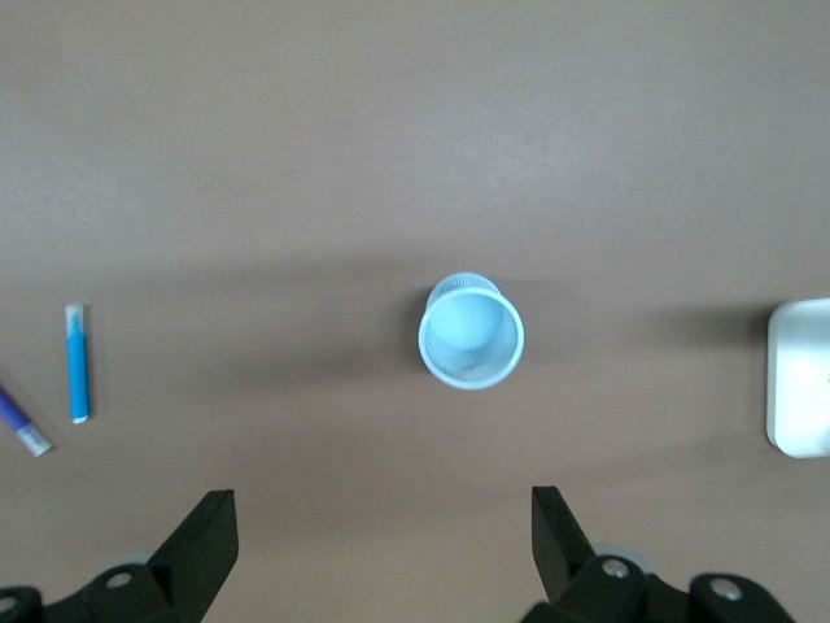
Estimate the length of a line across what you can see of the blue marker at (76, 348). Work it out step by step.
Real size ~ 13.0 cm
Edges: (74, 305), (80, 422)
Size in pixels = sqrt((80 - 74)**2 + (422 - 305)**2) = 117 px
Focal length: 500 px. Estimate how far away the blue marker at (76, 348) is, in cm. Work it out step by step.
Distance from the camera = focal length * real size / size in pixels = 500 * 13.0 / 117 = 55.6 cm
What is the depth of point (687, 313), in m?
0.51
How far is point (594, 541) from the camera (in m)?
0.57
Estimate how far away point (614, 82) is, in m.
0.47
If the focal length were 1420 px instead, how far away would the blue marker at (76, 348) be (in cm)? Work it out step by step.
Distance from the camera = focal length * real size / size in pixels = 1420 * 13.0 / 117 = 157.8 cm
